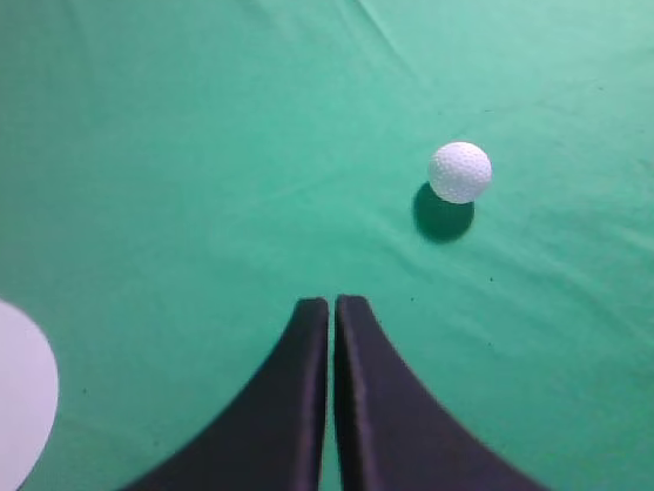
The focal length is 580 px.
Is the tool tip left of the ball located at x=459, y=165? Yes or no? Yes.
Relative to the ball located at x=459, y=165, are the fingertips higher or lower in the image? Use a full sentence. In the image, the fingertips appear lower than the ball located at x=459, y=165.
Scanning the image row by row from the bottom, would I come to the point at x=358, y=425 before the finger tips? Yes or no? Yes.
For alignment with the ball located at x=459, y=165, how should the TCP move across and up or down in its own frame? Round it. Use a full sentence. The in-plane displacement from the gripper axis to the ball located at x=459, y=165 amounts to 8 centimetres right and 4 centimetres down.
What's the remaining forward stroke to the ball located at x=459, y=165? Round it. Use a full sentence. The ball located at x=459, y=165 lies ahead of the gripper tips, along the gripper axis, by 23 centimetres.
